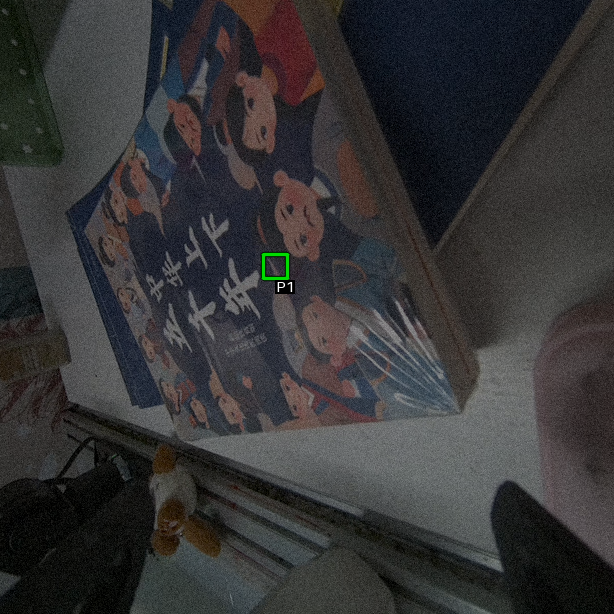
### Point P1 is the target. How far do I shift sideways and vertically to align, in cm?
left 1.9, up 3.2

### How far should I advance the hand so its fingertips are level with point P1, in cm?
8.1

